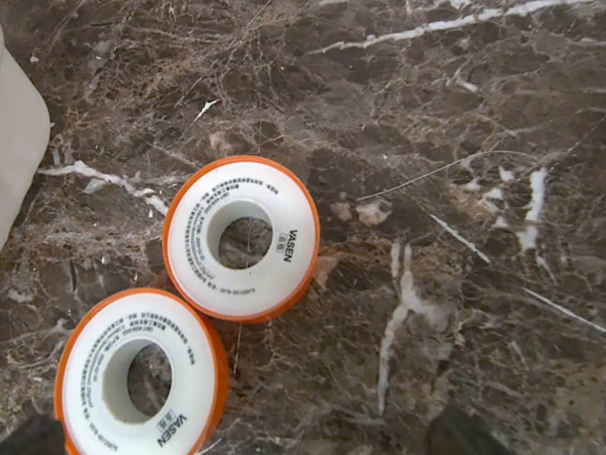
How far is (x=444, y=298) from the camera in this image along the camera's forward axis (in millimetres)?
187

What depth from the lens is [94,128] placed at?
0.730 ft

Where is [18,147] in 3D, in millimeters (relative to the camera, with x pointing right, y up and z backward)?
(-154, 40, -189)

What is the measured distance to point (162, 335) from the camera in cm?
16.4

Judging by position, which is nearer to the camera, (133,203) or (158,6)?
(133,203)

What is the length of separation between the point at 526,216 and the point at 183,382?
16.8cm

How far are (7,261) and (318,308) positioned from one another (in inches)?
6.89

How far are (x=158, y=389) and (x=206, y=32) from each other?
0.647 ft

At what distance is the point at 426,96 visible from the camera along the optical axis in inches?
8.56

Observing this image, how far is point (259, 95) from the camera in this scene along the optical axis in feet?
0.733

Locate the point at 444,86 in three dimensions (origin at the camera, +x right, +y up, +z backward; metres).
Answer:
(0.073, 0.070, -0.219)

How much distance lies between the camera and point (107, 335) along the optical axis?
164mm

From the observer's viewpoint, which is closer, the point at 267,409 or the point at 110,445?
the point at 110,445

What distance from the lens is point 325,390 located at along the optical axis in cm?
17.8

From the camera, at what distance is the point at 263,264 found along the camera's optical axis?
0.171m

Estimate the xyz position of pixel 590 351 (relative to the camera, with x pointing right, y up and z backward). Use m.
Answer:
(0.113, -0.046, -0.179)

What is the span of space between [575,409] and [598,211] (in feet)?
0.263

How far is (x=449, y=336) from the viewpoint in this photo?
0.599ft

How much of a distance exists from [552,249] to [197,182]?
0.533 ft

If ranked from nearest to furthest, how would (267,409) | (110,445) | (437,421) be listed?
(437,421) < (110,445) < (267,409)

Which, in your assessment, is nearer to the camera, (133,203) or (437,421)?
(437,421)

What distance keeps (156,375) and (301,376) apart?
0.069 m

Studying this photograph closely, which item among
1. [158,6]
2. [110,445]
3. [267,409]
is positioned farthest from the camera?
[158,6]
